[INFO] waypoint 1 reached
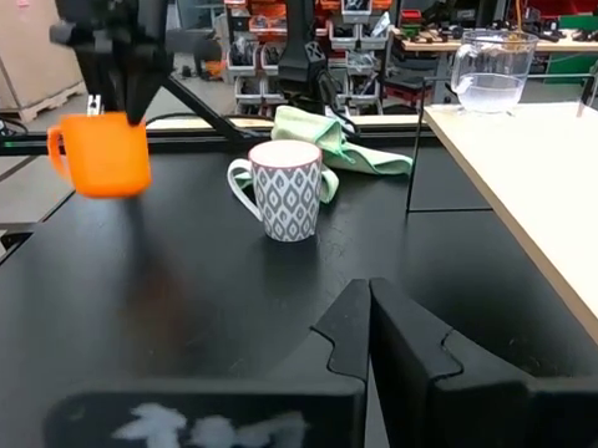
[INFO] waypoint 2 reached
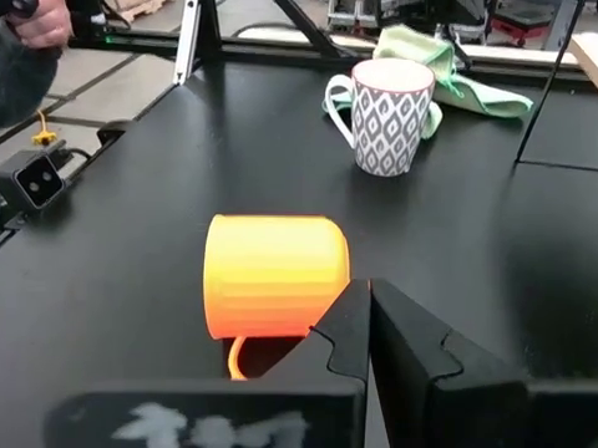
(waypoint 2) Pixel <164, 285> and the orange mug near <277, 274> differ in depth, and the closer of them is the orange mug near <277, 274>.
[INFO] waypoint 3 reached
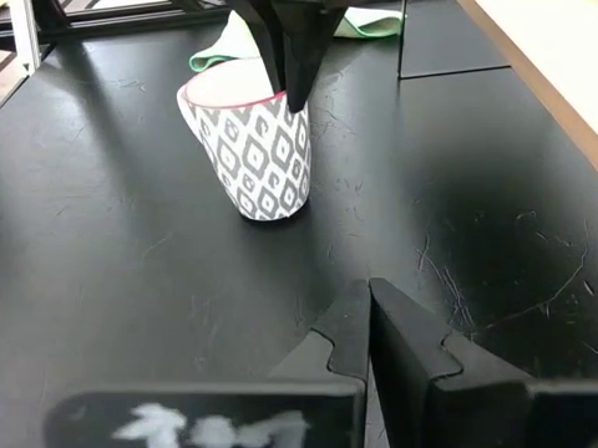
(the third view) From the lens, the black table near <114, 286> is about 310 mm away.
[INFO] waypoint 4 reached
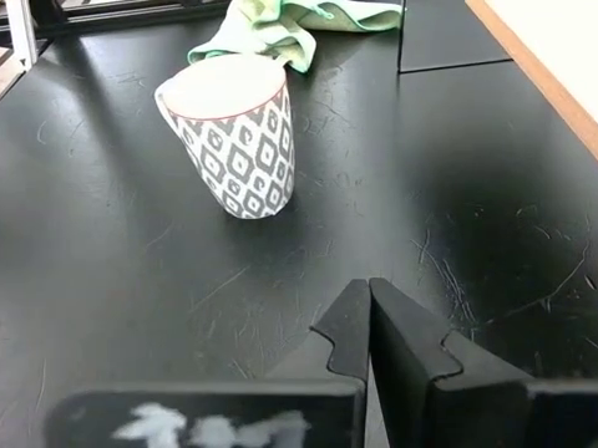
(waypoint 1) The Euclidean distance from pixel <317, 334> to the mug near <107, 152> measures 442 mm.
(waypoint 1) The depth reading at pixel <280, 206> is 469 mm.
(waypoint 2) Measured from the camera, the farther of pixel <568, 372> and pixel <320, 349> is pixel <568, 372>.
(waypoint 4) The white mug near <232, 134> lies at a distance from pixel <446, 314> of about 180 mm.
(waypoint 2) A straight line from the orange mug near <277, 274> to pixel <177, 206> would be 206 mm long.
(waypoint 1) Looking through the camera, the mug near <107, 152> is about 449 mm away.
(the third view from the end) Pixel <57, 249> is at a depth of 377 mm.
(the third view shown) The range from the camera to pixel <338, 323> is 75 mm.
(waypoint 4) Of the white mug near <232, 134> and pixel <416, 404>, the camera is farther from the white mug near <232, 134>.
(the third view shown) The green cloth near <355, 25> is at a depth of 528 mm.
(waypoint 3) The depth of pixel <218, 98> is 306 mm.
